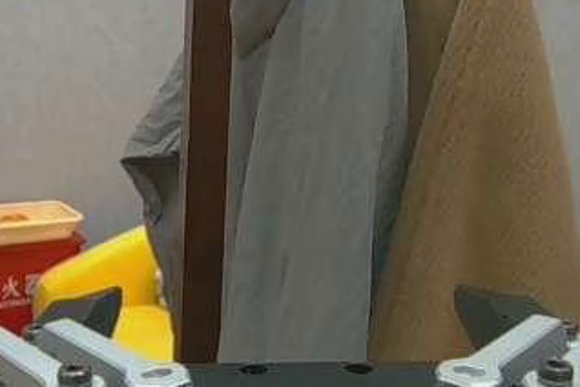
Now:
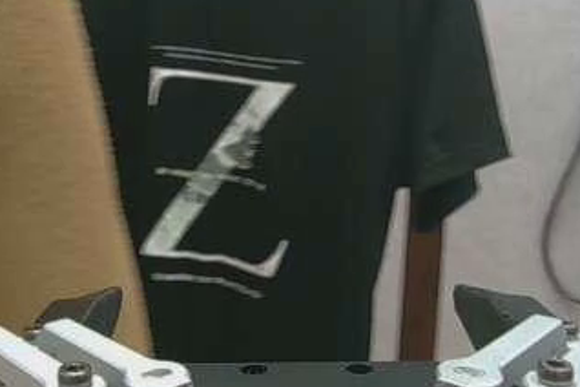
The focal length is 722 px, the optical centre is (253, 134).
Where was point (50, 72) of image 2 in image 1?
[531, 96]
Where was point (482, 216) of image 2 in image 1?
out of view
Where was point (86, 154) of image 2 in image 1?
[555, 157]
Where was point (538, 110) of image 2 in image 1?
out of view
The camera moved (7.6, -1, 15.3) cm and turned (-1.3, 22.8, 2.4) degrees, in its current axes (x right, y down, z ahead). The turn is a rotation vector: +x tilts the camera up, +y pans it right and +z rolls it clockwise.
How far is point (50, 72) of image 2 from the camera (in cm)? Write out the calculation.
Same point in image 1: (531, 96)
Lens distortion: small
Without the rotation = (531, 96) rotated by (1.3, -22.8, -2.4) degrees = (229, 77)
Parallax in x = 229 - 50 = 179 px
Pixels from centre = 229 - 253 = -24 px
Depth = (focal length × move right - pixels from centre × move ahead) / parallax = (722 × 7.6 - (-24) × 15.3) / 179 = (5487.2 - (-367.2)) / 179 = 5854.4 / 179 = 32.7 cm
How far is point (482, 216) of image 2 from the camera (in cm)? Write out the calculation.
Same point in image 1: out of view, so can't triangulate
Depth by eye ≈ 166.3 cm
